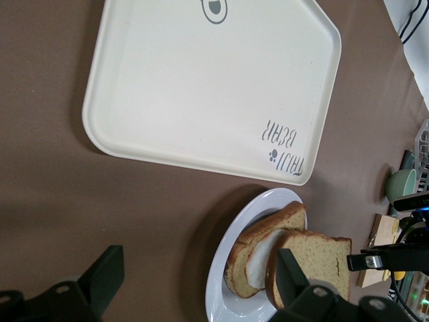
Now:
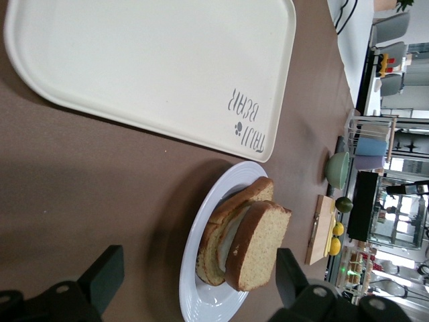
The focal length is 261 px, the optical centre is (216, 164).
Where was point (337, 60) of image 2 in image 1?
[403, 69]
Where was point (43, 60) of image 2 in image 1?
[105, 125]
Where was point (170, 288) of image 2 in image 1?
[202, 295]
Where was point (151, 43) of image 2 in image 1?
[188, 96]
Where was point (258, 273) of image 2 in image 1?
hidden
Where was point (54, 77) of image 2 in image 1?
[112, 135]
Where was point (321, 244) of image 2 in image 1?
hidden
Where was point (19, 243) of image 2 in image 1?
[86, 252]
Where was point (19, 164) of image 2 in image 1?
[88, 197]
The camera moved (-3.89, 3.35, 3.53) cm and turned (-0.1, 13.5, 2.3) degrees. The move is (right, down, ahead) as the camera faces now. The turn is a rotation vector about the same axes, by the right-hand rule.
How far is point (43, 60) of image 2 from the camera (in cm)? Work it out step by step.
Same point in image 1: (105, 125)
Lens distortion: small
With the camera's turn undone = (105, 125) rotated by (0.1, -13.5, -2.3) degrees = (21, 125)
Disparity in y = 125 - 60 = 65 px
Pixels from centre = 125 - 164 = -39 px
Depth = (focal length * move down - pixels from centre * move ahead) / disparity = (261 * 3.35 - (-39) * 3.53) / 65 = (874.35 - (-137.67)) / 65 = 1012.02 / 65 = 15.6 cm
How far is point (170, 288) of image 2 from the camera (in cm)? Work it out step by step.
Same point in image 1: (202, 295)
Lens distortion: small
With the camera's turn undone = (202, 295) rotated by (0.1, -13.5, -2.3) degrees = (144, 301)
Disparity in x = 144 - 170 = -26 px
Pixels from centre = 144 - 216 = -72 px
Depth = (focal length * move right - pixels from centre * move ahead) / disparity = (261 * (-3.89) - (-72) * 3.53) / (-26) = (-1015.29 - (-254.16)) / (-26) = -761.13 / (-26) = 29.3 cm
